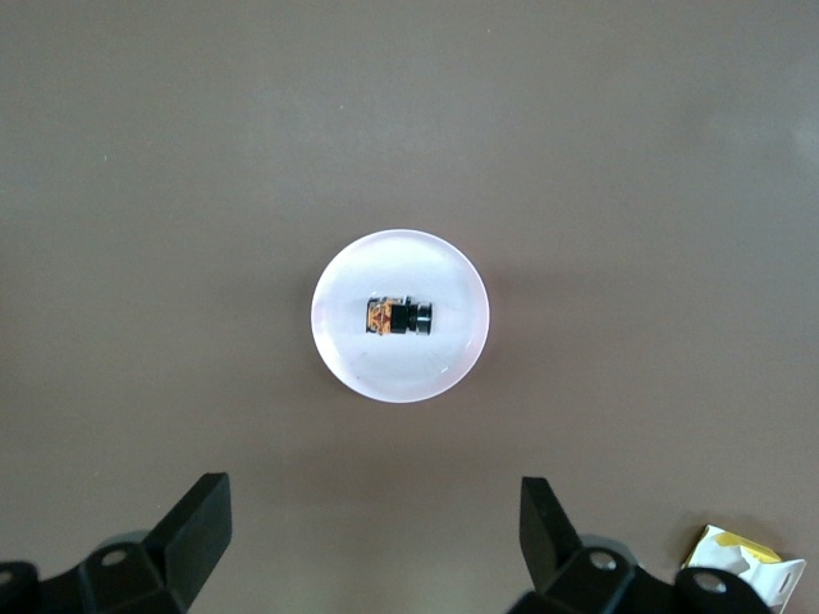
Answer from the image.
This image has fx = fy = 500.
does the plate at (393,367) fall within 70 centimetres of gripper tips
yes
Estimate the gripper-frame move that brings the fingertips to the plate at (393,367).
0.7 centimetres left, then 4.8 centimetres down, then 37.7 centimetres forward
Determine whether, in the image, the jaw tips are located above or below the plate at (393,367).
below
